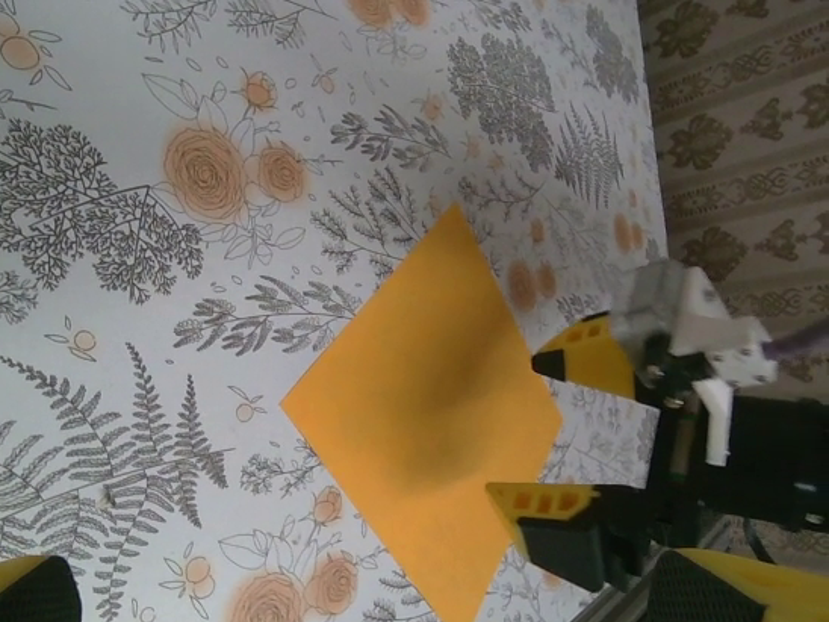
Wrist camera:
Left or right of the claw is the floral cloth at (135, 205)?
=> Left, I think.
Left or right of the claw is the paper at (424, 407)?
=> Right, I think.
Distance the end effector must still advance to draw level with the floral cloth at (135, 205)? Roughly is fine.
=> 16 centimetres from the fingertips.
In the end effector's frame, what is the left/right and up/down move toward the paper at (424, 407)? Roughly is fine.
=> Move the gripper 4 centimetres to the right and 10 centimetres down.
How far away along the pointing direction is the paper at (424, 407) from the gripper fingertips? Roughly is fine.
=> The paper at (424, 407): 23 centimetres.
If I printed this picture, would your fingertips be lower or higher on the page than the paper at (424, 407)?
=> In the picture, the fingertips appear lower than the paper at (424, 407).
